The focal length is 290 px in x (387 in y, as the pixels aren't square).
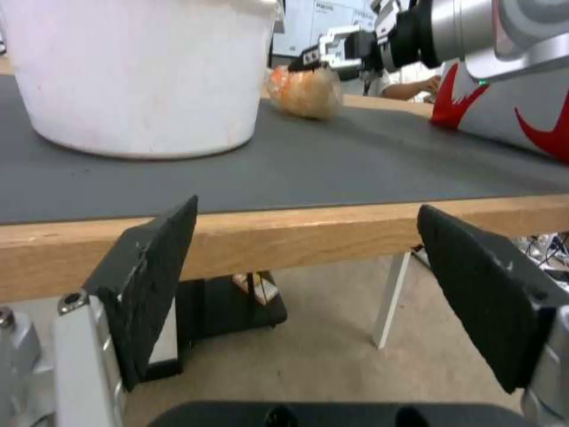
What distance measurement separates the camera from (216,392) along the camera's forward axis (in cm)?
99.4

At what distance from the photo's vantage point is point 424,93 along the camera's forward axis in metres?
1.893

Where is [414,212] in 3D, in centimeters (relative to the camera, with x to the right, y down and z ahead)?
(9.8, -0.1, 21.4)

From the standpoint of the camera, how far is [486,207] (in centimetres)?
23.5

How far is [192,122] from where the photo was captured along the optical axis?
22.1 cm

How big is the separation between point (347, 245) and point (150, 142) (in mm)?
153

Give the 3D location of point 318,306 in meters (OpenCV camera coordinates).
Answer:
(0.169, 0.331, 1.392)

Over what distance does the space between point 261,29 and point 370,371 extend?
1.134 m

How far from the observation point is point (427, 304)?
1514mm

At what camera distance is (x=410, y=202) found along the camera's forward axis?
8.83 inches

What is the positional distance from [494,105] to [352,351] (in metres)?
0.932

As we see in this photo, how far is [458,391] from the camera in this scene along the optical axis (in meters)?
1.105

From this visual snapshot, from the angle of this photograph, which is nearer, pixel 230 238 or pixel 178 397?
pixel 230 238

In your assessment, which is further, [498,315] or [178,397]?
[178,397]

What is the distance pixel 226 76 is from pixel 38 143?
149 mm

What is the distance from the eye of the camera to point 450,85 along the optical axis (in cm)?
53.5

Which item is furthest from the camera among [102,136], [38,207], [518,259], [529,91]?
[529,91]

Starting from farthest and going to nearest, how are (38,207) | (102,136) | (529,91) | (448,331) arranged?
1. (448,331)
2. (529,91)
3. (102,136)
4. (38,207)

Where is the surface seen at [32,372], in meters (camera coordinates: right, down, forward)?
(-0.065, 0.030, 0.074)

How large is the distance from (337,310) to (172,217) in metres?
1.361

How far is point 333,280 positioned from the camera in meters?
1.562

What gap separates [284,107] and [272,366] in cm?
88.1
